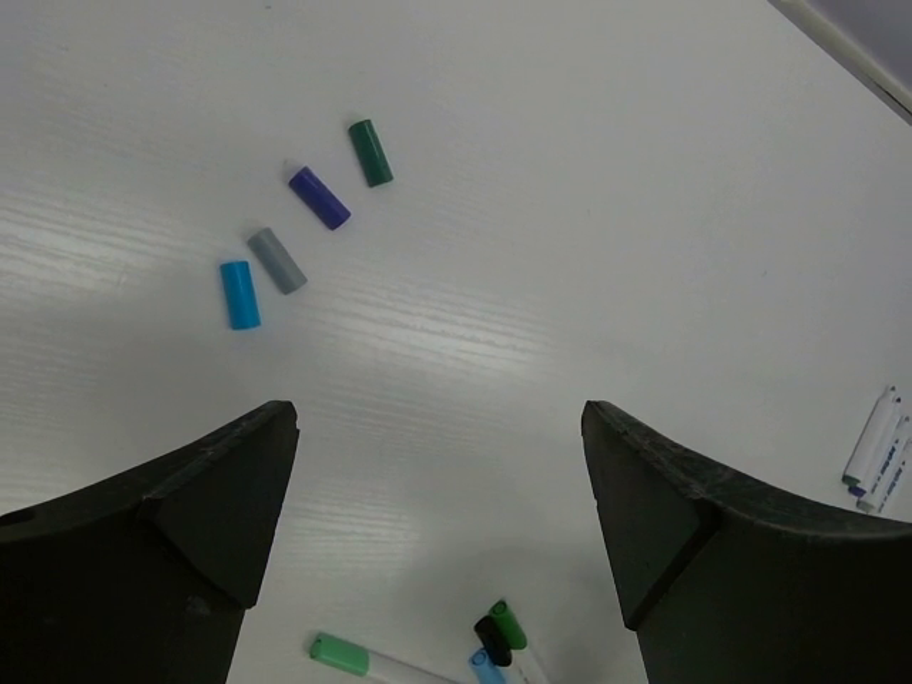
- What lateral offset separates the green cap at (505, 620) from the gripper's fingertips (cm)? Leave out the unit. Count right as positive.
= 3.3
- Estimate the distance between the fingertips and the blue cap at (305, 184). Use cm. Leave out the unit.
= 15.4
